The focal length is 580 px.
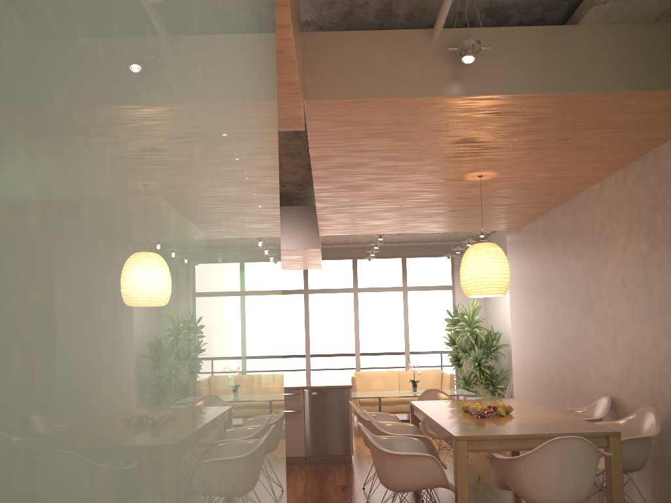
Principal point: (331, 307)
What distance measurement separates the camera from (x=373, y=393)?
9132 millimetres

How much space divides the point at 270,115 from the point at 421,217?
18.1ft

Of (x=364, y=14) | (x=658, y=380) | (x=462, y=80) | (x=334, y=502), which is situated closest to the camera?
(x=462, y=80)

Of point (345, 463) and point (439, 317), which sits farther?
point (439, 317)

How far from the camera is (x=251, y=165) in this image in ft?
2.89

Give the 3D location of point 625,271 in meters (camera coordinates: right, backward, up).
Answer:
(2.45, -4.83, 0.30)

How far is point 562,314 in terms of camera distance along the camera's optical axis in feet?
20.2

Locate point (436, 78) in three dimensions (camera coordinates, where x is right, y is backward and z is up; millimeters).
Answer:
(603, -3301, 1310)

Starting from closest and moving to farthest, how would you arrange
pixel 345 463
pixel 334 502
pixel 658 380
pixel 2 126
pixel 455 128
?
pixel 2 126 < pixel 455 128 < pixel 658 380 < pixel 334 502 < pixel 345 463

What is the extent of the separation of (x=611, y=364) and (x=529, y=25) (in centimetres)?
297

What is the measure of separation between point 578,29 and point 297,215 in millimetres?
4653

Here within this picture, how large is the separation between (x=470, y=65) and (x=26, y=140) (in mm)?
3477

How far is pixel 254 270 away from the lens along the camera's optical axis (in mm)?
884

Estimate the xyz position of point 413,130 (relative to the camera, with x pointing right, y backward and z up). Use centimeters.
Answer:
(54, -381, 117)

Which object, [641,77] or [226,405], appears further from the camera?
[641,77]

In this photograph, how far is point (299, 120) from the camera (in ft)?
10.3

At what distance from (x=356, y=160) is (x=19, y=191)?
4.35 metres

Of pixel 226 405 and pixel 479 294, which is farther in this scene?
pixel 479 294

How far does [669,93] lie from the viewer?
3344 mm

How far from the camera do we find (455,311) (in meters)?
11.4

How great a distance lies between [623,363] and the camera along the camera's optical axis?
490cm

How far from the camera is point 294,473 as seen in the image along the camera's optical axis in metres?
6.26

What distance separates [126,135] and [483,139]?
158 inches
